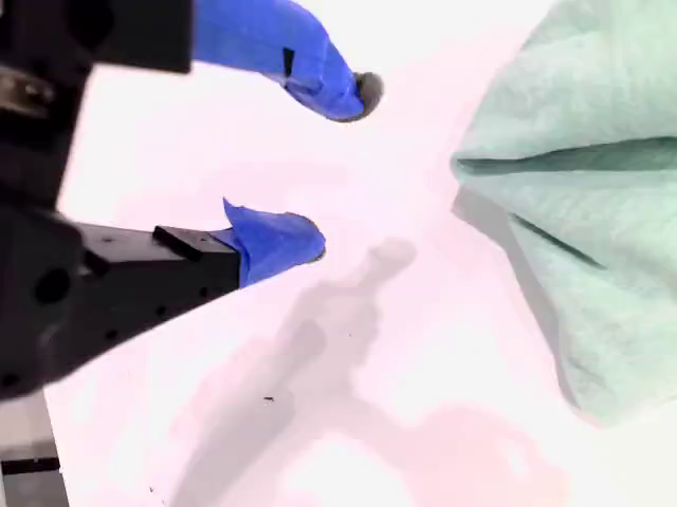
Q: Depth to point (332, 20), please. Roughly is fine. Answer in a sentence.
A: The distance between the lens and point (332, 20) is 26 cm.
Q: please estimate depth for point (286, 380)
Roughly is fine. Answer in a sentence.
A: Point (286, 380) lies at roughly 20 cm from the camera.
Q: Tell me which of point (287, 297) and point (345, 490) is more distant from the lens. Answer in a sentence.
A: Between point (287, 297) and point (345, 490), the object deeper in the scene is point (287, 297).
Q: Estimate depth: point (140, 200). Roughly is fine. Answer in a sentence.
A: Point (140, 200) sits 30 cm from the camera.
